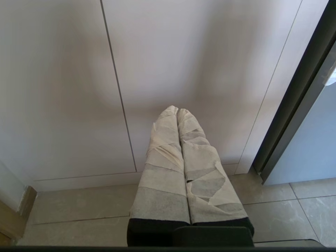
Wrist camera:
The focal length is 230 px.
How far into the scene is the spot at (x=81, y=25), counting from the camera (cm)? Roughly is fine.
I'd estimate 50 cm.

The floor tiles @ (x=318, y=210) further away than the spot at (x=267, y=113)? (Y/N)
Y.

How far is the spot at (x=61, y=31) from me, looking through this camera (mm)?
About 503 mm.

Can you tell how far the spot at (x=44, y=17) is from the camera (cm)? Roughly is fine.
It's about 48 cm away.

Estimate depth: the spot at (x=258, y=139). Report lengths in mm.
The depth is 916 mm.

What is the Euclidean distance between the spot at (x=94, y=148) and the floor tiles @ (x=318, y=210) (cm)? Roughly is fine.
96 cm or so.

